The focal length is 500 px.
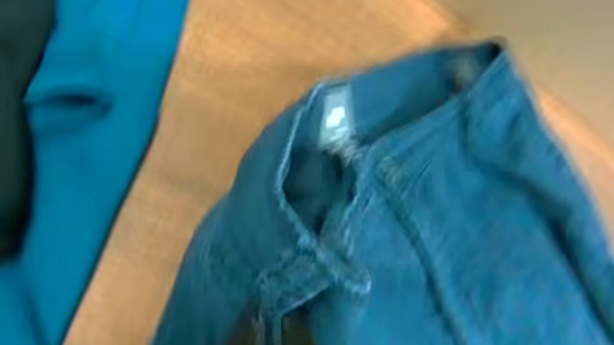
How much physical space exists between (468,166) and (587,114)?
0.577 ft

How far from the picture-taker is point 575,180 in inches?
17.48

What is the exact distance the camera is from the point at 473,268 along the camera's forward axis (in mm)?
370

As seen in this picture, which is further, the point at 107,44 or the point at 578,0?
the point at 578,0

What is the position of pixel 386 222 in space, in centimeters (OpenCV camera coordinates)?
(5.3, 3.3, 33.6)

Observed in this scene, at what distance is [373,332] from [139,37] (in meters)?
0.224

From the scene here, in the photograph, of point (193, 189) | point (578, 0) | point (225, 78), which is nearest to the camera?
point (193, 189)

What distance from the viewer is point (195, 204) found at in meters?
0.263

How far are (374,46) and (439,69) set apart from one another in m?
0.057

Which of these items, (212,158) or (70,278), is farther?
(212,158)

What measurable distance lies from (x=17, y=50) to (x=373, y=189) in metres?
0.223

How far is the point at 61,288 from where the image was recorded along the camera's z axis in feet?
0.695

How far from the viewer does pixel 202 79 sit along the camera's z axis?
0.924ft

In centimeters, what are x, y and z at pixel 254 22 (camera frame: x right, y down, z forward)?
(-3.4, -9.6, 31.1)

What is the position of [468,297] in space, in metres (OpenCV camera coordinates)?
(0.114, 0.088, 0.360)

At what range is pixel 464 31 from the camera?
428 mm

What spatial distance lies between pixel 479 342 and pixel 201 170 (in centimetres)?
23.2

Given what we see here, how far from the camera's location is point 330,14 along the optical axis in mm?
348

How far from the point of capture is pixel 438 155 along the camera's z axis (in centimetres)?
37.6

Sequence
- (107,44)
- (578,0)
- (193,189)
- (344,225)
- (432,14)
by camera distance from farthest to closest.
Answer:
(432,14) → (578,0) → (344,225) → (193,189) → (107,44)

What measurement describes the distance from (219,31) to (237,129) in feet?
0.206

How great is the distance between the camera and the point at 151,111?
0.824ft

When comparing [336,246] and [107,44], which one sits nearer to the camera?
[107,44]
